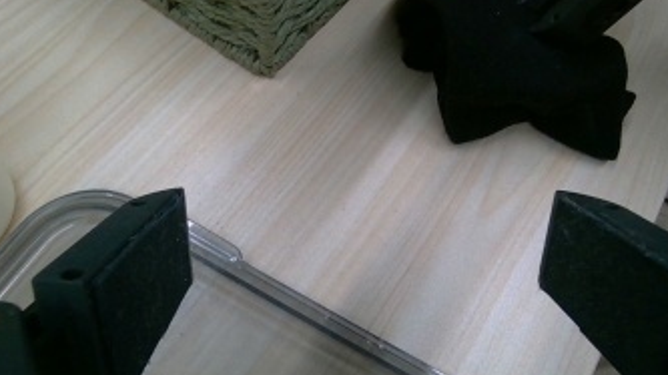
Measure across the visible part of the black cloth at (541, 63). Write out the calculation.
True size ≈ 9.6 cm
Opposite edges: (403, 50), (627, 72)
Size in the image = √((627 − 403)² + (72 − 50)²) = 225 px
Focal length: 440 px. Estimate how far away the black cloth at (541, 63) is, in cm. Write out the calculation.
Depth = focal length × true size ÷ size in the image = 440 × 9.6 ÷ 225 = 18.8 cm
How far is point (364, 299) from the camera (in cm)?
16.8
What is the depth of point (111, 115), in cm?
19.0
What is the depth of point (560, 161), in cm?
19.9
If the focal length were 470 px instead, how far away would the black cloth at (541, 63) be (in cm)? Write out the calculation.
Depth = focal length × true size ÷ size in the image = 470 × 9.6 ÷ 225 = 20.1 cm
